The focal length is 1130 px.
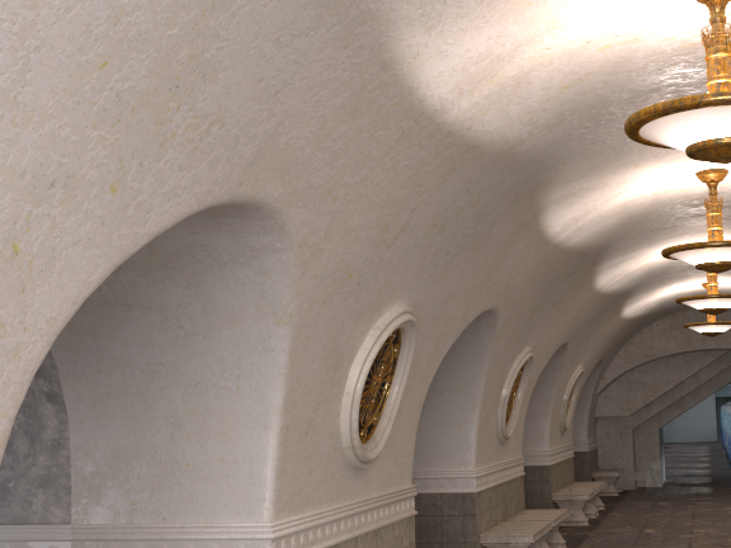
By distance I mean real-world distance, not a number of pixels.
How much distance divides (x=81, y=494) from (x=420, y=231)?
272 cm

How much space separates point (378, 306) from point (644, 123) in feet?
9.35

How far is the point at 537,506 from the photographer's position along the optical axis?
18.1 m

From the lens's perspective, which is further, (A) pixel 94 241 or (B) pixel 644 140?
(B) pixel 644 140

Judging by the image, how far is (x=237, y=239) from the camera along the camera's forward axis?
19.7ft

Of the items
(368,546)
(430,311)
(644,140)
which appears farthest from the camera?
(430,311)

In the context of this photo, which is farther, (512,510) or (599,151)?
(512,510)

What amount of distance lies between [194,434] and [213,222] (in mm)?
1661

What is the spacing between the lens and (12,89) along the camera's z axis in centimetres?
355

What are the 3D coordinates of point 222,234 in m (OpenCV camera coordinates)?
(-0.74, -0.21, 5.95)

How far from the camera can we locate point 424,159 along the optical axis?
6.70 meters

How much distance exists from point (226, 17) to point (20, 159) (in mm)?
915

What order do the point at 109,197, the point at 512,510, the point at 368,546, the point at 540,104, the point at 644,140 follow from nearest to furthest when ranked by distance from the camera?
1. the point at 109,197
2. the point at 644,140
3. the point at 540,104
4. the point at 368,546
5. the point at 512,510

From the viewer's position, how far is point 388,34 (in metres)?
5.09

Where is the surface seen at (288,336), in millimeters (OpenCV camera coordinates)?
(-437, 361, 6566)

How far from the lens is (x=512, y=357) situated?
13311mm

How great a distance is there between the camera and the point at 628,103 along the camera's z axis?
7659 mm

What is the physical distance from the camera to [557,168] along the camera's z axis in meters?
8.63

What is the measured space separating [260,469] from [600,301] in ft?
34.5

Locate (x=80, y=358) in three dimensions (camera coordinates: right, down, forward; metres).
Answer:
(-1.70, 0.51, 6.97)

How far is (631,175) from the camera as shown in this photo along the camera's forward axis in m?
9.85

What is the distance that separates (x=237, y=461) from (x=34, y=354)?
8.90 feet

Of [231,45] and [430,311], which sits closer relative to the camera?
[231,45]
